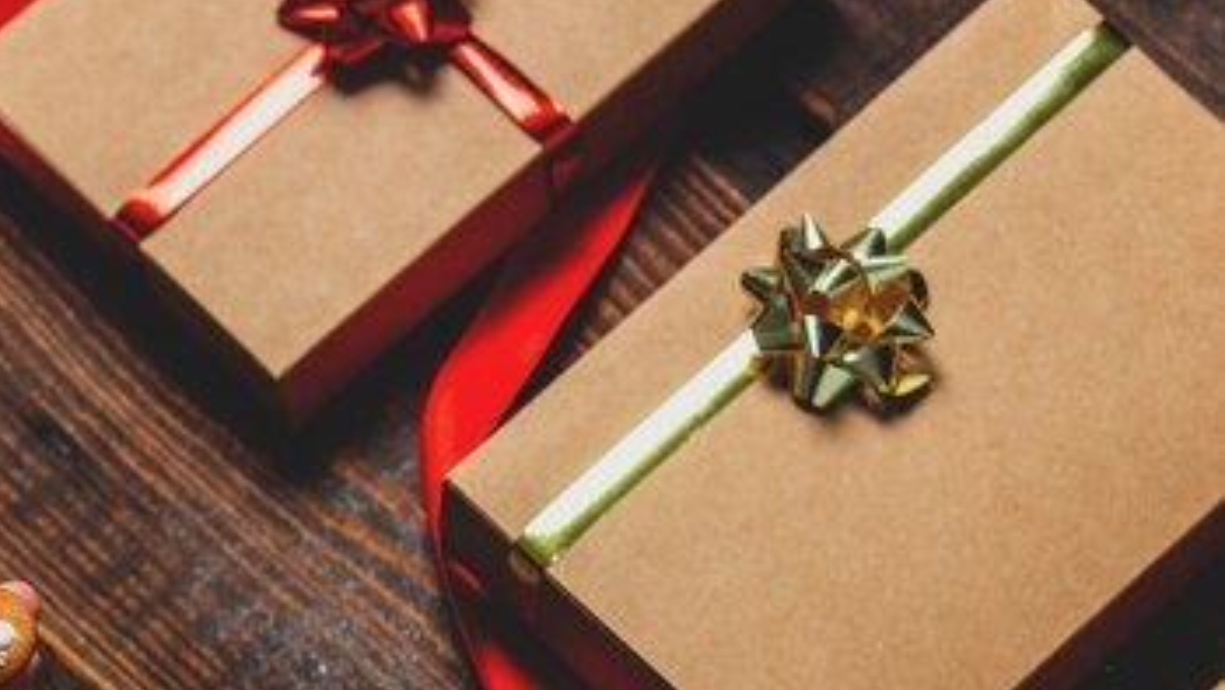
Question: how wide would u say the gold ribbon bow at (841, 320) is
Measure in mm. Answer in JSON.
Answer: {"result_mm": 59}

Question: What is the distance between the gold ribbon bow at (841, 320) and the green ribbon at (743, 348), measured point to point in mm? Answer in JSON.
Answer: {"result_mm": 31}

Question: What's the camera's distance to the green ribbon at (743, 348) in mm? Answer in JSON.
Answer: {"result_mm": 1193}

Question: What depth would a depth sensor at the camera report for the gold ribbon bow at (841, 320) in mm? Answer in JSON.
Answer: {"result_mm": 1176}

